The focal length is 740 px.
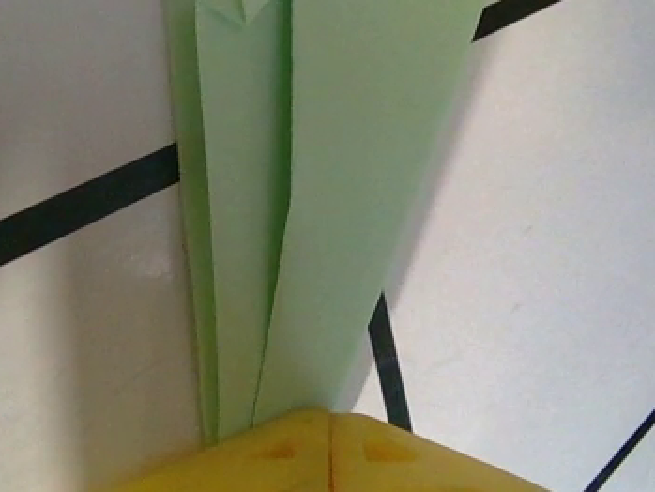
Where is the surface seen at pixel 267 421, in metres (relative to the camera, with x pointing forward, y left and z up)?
(0.089, 0.007, -0.021)

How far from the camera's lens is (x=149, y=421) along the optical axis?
0.266 ft

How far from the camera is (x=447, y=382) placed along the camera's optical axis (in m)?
0.115

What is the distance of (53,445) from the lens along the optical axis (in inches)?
2.92

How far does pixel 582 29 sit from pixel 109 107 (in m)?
0.083

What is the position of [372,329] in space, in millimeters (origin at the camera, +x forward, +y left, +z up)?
(101, -6, -11)

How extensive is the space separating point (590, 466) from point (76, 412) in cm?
11.4

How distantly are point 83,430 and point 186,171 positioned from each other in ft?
0.092

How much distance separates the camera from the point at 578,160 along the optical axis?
126 mm

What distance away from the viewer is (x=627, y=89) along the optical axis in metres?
0.132

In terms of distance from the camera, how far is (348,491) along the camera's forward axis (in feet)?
0.241

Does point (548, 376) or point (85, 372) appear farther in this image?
point (548, 376)

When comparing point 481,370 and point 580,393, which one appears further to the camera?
point 580,393

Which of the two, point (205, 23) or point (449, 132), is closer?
point (205, 23)

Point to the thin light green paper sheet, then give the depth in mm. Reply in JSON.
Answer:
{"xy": [359, 44], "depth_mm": 87}

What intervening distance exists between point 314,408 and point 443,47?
5.0 cm

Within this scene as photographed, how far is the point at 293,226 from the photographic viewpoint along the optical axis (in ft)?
0.285

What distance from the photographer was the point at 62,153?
0.222 feet
